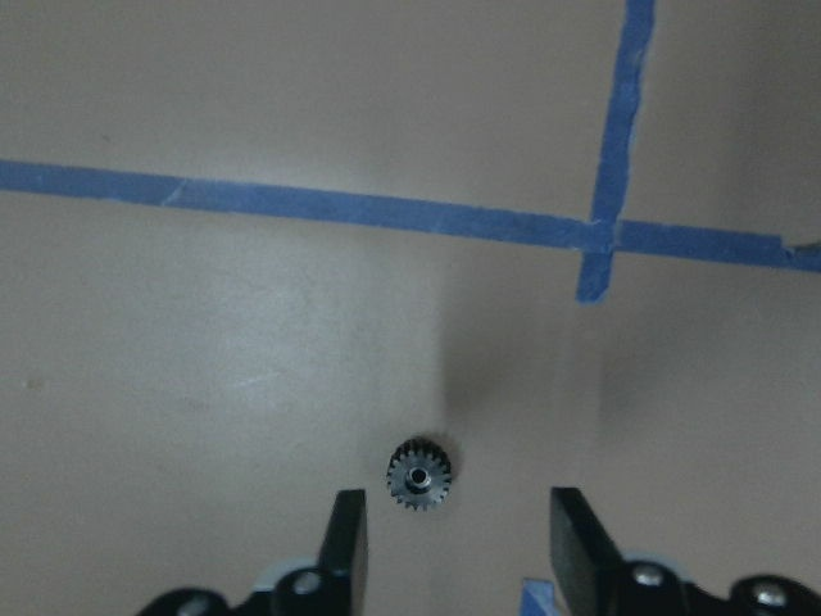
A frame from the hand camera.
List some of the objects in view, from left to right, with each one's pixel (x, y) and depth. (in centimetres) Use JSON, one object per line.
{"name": "metal gear", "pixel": [418, 475], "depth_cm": 20.3}
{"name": "blue tape", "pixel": [594, 239], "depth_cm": 19.0}
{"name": "blue tape", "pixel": [613, 168], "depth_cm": 18.5}

